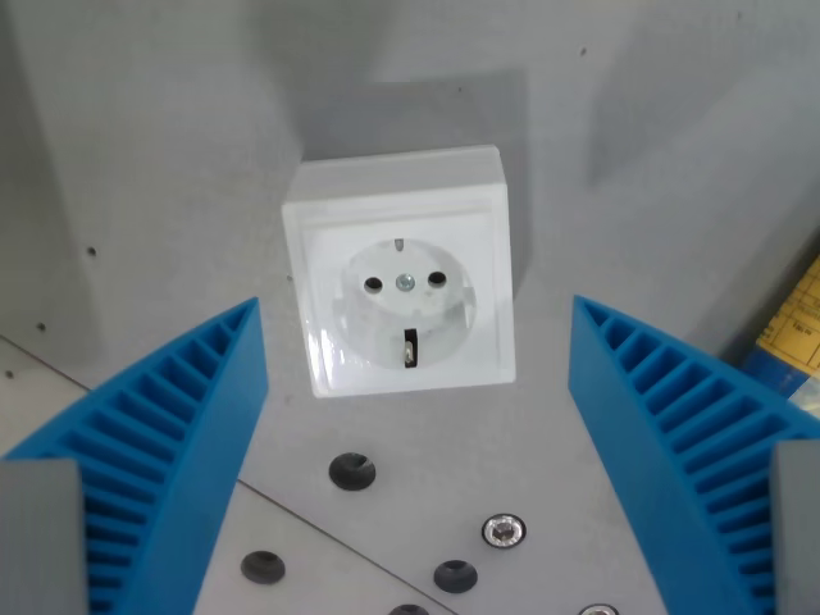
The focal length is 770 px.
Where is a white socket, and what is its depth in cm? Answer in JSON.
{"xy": [400, 237], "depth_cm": 21.0}
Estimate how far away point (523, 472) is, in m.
0.30
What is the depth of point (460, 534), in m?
0.31
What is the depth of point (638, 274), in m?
0.26
